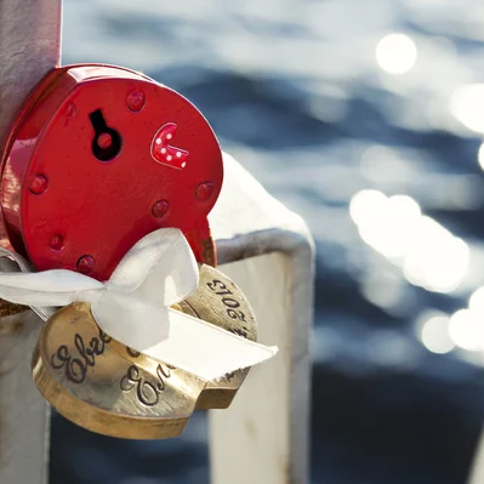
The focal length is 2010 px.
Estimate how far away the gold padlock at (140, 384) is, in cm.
57.3
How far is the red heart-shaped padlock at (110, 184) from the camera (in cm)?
58.1
